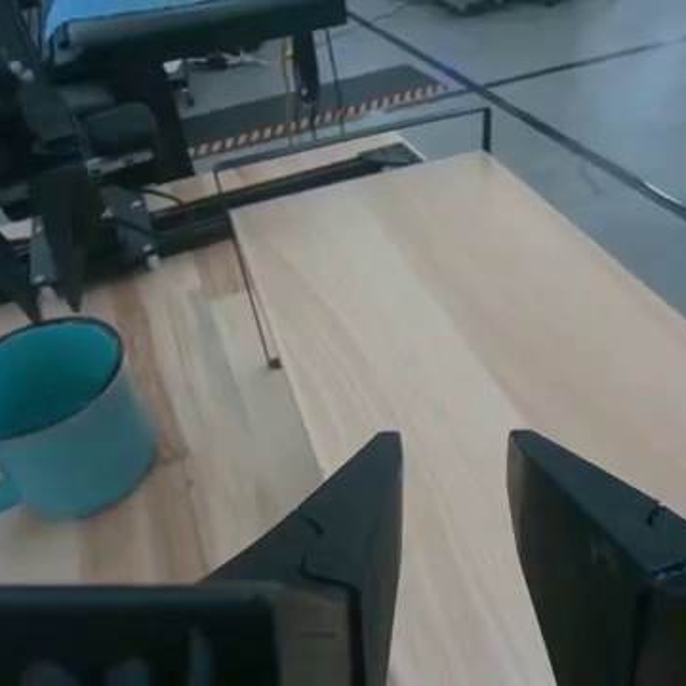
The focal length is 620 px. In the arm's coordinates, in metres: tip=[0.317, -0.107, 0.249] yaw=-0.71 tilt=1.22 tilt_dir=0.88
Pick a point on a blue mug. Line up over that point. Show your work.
Blue mug: at (42, 387)
Going straight down, the gripper lands: below the picture
Error right in the picture ≈ -0.278 m
Error up in the picture ≈ 0.250 m
Picture right, in the arm's axes = (cos(yaw), sin(yaw)) = (cos(-0.71), sin(-0.71)) = (0.758, -0.652)
Picture up, in the arm's axes = (-sin(yaw), cos(yaw)) = (0.652, 0.758)
Move = error right * picture right + error up * picture up = -0.278 * (0.758, -0.652) + 0.250 * (0.652, 0.758) = (-0.048, 0.371) m
Goal = tip + move = (0.317, -0.107) + (-0.048, 0.371) = (0.269, 0.264) m
Length of the move = sqrt((-0.048)^2 + 0.371^2) = 0.374 m
Lined up before moving (within 0.02 m)? 0.374 >= 0.02, so no
